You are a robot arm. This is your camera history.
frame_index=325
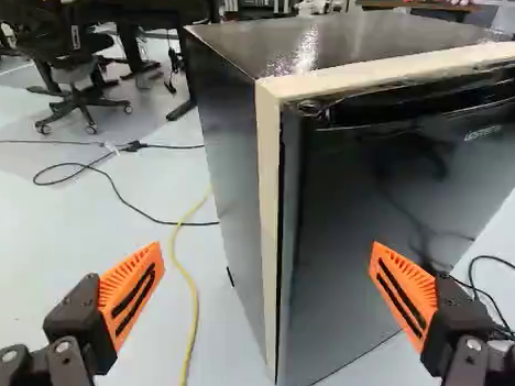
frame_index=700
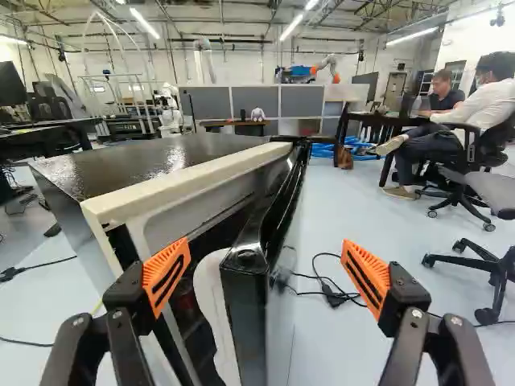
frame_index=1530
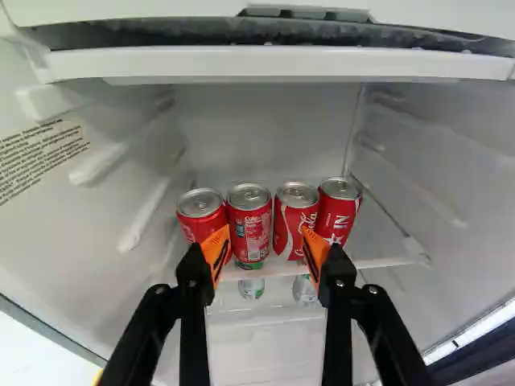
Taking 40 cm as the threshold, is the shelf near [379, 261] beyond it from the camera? No.
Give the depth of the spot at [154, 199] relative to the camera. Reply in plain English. 26.2 cm or so.
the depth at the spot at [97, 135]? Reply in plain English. About 17.1 cm from the camera.
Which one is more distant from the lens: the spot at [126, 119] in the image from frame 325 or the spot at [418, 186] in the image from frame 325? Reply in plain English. the spot at [126, 119] in the image from frame 325
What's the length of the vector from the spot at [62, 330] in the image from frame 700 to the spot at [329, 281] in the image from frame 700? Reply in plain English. Around 115.9 cm, point to point.
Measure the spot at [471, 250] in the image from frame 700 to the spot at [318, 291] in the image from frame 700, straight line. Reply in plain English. Best guess: 117.1 cm.
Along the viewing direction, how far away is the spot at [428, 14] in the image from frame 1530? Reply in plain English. Its depth is about 11.3 cm.
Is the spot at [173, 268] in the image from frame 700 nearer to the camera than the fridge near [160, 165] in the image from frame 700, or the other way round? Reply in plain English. The spot at [173, 268] in the image from frame 700 is closer to the camera.
